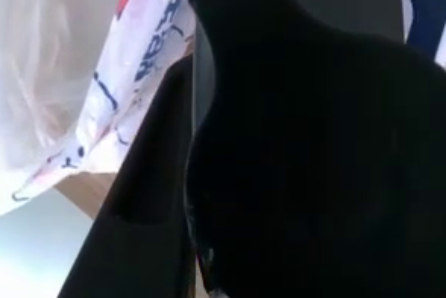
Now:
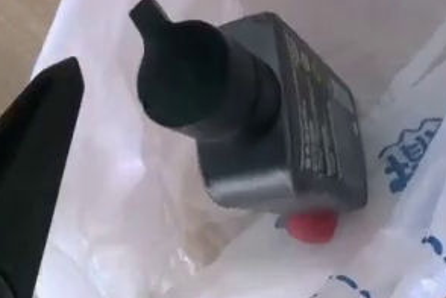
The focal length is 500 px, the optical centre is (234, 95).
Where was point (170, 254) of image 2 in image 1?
[21, 136]
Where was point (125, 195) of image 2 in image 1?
out of view
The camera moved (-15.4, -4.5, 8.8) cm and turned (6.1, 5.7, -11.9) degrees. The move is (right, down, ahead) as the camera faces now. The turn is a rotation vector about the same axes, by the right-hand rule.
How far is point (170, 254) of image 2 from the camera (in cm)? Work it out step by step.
Same point in image 1: (21, 136)
Lens distortion: small
Corrected for the turn = (21, 136) rotated by (-6.1, -5.7, 11.9) degrees = (-53, 140)
Disparity in x = -53 − 170 = -223 px
Pixels from centre = -53 − 234 = -287 px
Depth = (focal length × move right − pixels from centre × move ahead) / disparity = (500 × (-15.4) − (-287) × 8.8) / (-223) = (-7700 − (-2525.6)) / (-223) = -5174.4 / (-223) = 23.2 cm
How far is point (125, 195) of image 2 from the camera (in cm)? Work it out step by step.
Same point in image 1: out of view, so can't triangulate
Estimated depth ≈ 21.2 cm
